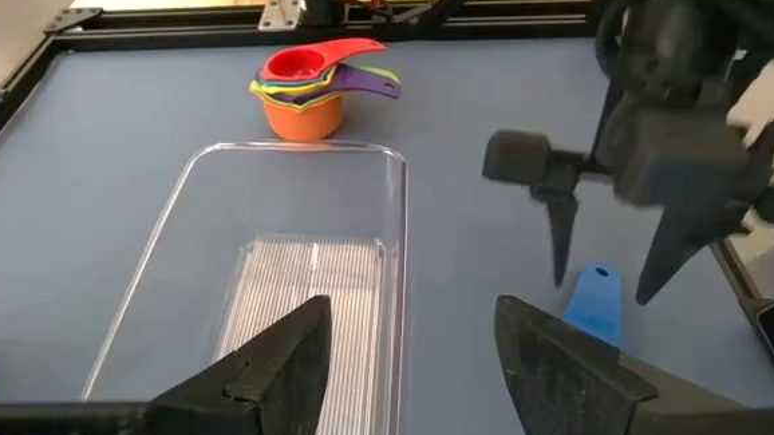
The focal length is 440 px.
### Work out how far left or right the orange cup seen at 310,122 is from the claw. In cm, please. Roughly is fine.
7 centimetres left

### how far ahead along the gripper direction is the orange cup seen at 310,122
In cm, please. Roughly is fine.
34 centimetres

### What's the image-vertical offset of the orange cup seen at 310,122 from the gripper's line in the wrist camera? In cm, please. Roughly is fine.
2 centimetres up

